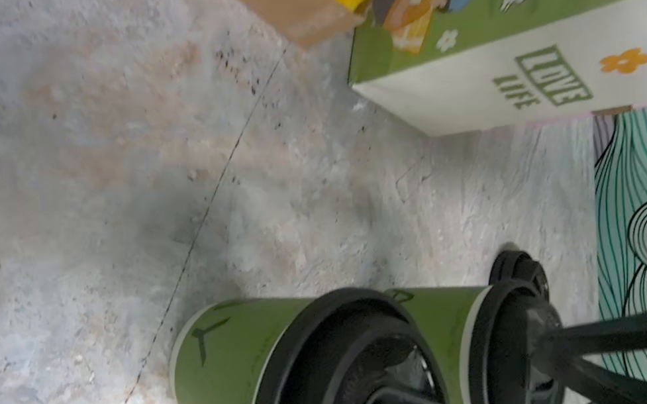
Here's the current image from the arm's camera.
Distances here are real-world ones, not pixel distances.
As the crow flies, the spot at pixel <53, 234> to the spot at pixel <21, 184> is 24 mm.
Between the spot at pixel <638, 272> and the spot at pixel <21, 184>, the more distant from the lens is the spot at pixel <638, 272>.
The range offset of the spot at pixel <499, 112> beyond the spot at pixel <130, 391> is 104 mm.
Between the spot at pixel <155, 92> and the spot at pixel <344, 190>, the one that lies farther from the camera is the spot at pixel <344, 190>.
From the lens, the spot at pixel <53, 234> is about 200 mm away.
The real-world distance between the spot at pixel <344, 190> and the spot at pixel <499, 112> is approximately 125 mm.
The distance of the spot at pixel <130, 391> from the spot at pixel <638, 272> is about 769 mm.
